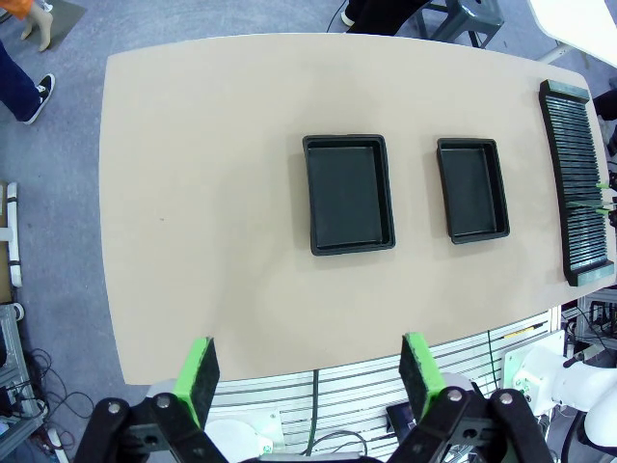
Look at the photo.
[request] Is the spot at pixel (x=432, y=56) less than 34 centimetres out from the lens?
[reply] no
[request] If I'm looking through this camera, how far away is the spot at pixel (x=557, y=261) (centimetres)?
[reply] 64.5
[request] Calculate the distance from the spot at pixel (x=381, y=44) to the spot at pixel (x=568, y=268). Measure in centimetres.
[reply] 63.3
